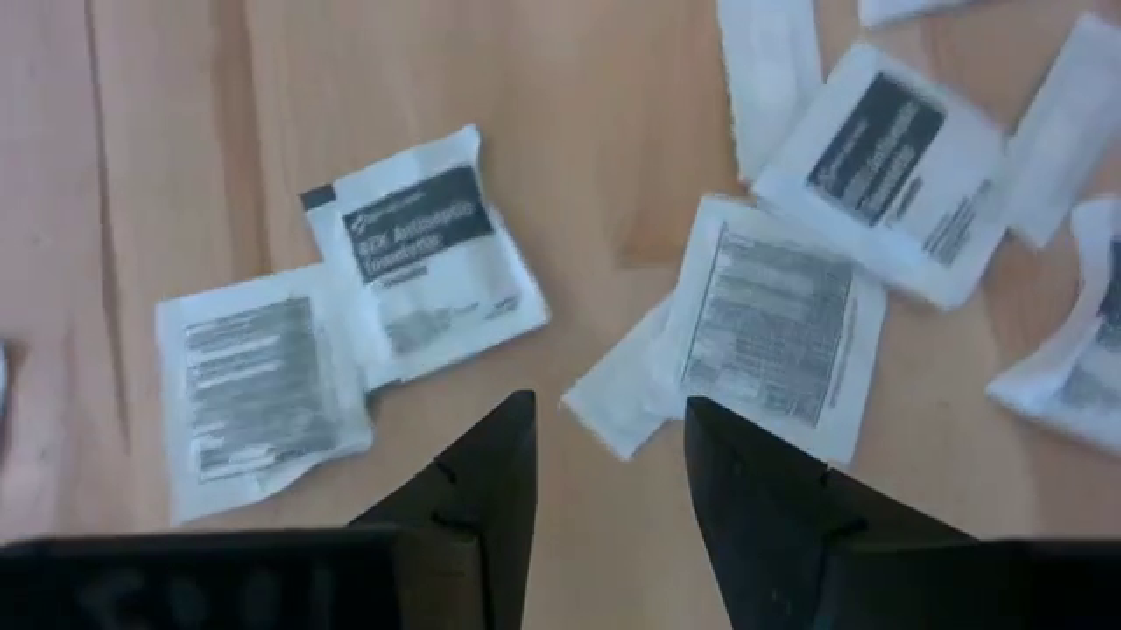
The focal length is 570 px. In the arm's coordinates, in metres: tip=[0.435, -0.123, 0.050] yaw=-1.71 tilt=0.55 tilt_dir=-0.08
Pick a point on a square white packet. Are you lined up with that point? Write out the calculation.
Square white packet: at (417, 251)
Spot straight below the gripper: (612, 421)
Gap right in the picture: about -0.049 m
Gap up in the picture: about 0.044 m
Picture right, in the arm's axes = (cos(yaw), sin(yaw)) = (cos(-1.71), sin(-1.71)) = (-0.139, -0.990)
Picture up, in the arm's axes = (-sin(yaw), cos(yaw)) = (0.990, -0.139)
Move = gap right * picture right + gap up * picture up = -0.049 * (-0.139, -0.990) + 0.044 * (0.990, -0.139) = (0.050, 0.042) m
Target = tip + move = (0.435, -0.123) + (0.050, 0.042) = (0.485, -0.081) m
Distance to move = sqrt(0.050^2 + 0.042^2) = 0.065 m
Lined up (within 0.02 m)? 0.065 >= 0.02, so no
